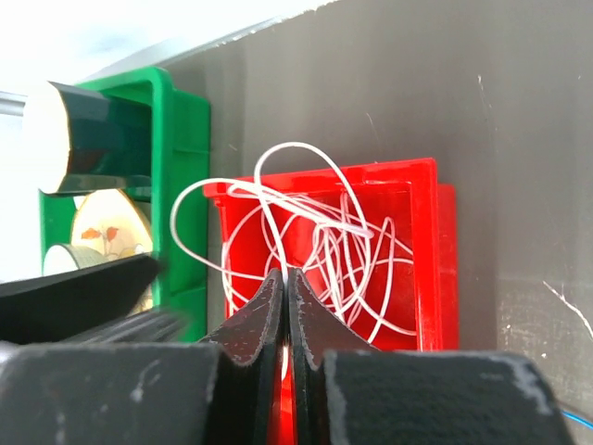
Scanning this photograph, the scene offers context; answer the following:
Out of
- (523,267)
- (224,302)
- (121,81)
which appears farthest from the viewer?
(224,302)

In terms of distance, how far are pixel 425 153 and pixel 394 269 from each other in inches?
2.98

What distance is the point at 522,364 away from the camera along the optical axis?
33 millimetres

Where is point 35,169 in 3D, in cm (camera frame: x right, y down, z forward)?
(-21.1, -4.6, 29.0)

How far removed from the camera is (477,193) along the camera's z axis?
0.21 metres

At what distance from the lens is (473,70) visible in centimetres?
20.3

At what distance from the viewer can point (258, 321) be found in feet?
0.29

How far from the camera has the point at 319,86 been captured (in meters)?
0.26

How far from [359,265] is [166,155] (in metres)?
0.17

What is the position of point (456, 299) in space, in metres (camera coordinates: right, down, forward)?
(0.095, 0.044, 0.216)

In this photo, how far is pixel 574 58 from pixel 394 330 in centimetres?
17.8

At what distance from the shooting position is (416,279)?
154 mm

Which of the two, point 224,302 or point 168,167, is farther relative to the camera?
point 224,302

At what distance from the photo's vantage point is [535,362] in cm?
19.7

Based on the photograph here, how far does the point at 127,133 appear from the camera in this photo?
0.968ft

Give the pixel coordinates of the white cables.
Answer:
[319,227]

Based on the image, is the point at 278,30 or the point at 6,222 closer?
the point at 278,30

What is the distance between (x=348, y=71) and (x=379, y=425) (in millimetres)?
252
